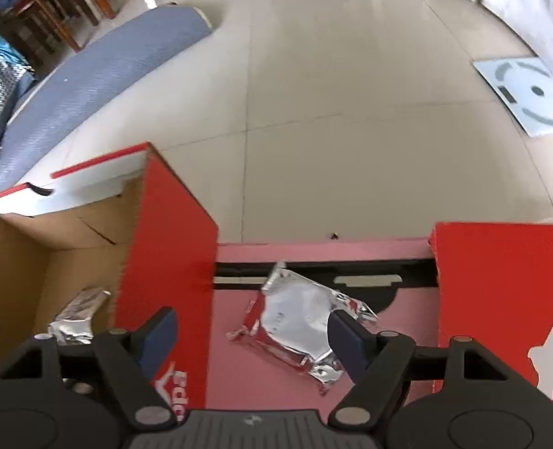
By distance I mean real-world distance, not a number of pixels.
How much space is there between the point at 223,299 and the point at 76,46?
1.73 metres

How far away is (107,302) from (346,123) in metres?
0.58

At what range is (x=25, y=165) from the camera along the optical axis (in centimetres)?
89.0

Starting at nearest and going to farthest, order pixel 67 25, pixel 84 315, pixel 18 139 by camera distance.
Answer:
pixel 84 315 → pixel 18 139 → pixel 67 25

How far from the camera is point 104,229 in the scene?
29.5cm

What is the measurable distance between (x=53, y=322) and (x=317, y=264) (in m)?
0.22

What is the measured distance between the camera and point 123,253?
313 millimetres

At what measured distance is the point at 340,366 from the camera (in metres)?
0.20

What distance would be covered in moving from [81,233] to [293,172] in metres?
0.43

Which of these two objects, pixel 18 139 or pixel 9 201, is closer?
pixel 9 201

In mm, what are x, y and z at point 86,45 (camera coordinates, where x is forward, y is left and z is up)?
(1390, 968, 951)

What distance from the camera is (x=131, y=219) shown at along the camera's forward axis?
0.915ft

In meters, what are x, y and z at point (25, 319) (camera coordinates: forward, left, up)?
(0.292, 0.278, -0.105)

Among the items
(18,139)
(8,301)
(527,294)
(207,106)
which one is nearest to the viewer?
(527,294)

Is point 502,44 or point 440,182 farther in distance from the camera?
point 502,44

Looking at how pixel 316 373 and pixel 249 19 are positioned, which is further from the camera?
pixel 249 19

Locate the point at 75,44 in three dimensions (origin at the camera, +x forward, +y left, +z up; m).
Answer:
(1.320, 0.995, 0.925)

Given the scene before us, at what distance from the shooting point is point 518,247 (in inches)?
7.36

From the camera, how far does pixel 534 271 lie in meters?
0.18

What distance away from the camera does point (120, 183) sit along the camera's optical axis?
23.2 centimetres

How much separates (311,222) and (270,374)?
0.38 m

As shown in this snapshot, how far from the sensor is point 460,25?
776 mm

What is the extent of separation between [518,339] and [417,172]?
47.0 cm
